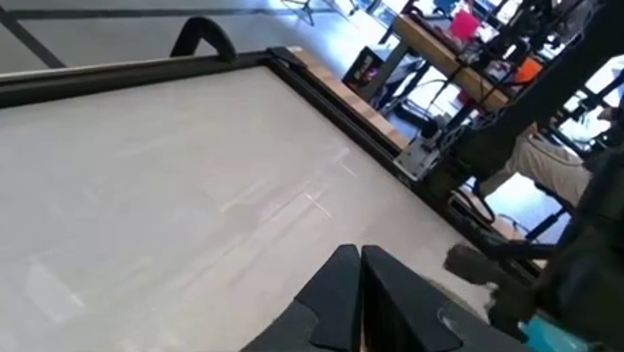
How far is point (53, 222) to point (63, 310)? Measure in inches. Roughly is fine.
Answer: They're about 3 in apart.
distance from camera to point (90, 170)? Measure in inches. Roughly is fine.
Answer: Estimated at 15 in.
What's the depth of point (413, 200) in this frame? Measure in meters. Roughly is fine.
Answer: I'd say 0.72 m.
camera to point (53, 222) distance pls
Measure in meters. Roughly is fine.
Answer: About 0.33 m.
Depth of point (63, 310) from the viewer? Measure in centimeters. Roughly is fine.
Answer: About 29 cm.
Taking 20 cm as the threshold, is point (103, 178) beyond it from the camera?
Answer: yes
